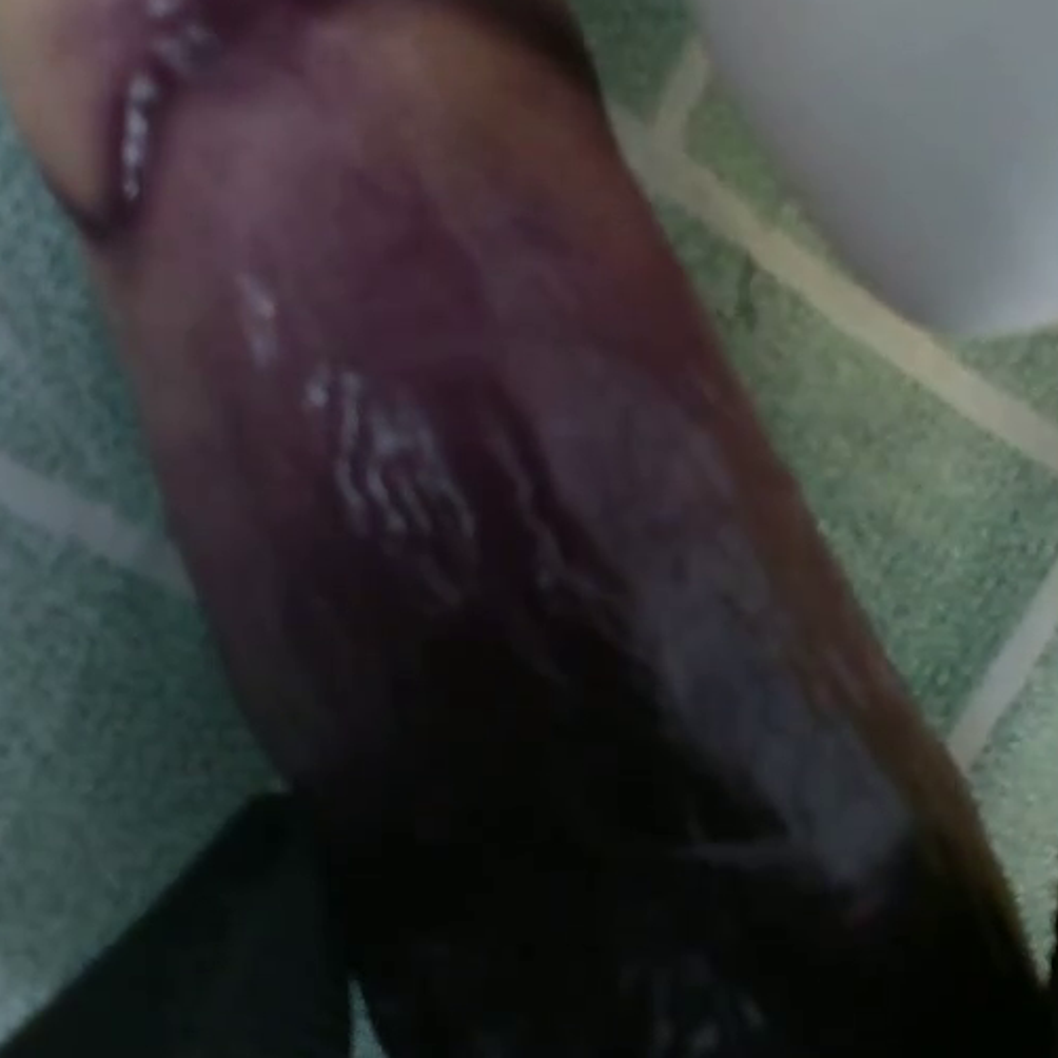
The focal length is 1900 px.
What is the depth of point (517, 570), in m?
0.097
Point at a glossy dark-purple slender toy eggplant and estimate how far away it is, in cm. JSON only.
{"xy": [683, 943], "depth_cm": 9.8}
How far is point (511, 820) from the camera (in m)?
0.098
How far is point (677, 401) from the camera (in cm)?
10.1
